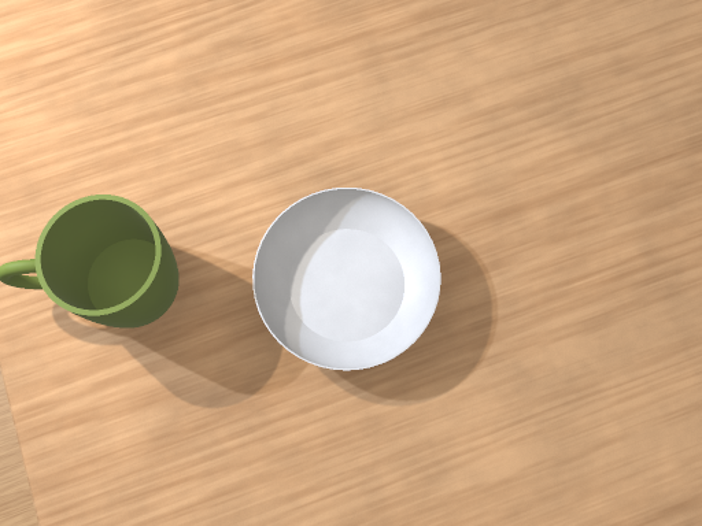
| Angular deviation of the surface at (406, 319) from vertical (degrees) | 55 |
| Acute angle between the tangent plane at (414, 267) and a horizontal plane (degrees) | 35 |
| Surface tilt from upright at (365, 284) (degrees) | 90 |
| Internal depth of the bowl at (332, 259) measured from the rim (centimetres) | 2.7 |
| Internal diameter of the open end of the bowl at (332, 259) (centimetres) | 13.5 |
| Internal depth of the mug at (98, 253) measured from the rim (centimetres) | 7.9 |
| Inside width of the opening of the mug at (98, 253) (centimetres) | 7.7 |
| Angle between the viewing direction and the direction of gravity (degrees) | 14 |
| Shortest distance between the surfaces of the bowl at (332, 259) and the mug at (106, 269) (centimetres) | 5.7 |
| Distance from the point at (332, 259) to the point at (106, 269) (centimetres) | 17.5 |
